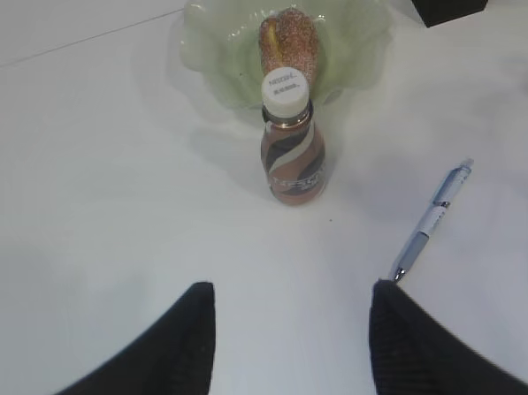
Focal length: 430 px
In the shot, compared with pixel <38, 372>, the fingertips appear higher.
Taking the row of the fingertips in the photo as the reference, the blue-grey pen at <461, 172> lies above it.
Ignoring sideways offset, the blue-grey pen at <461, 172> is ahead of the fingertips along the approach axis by 30.7 cm.
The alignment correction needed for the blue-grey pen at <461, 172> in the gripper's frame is 16.9 cm to the right and 5.8 cm down.
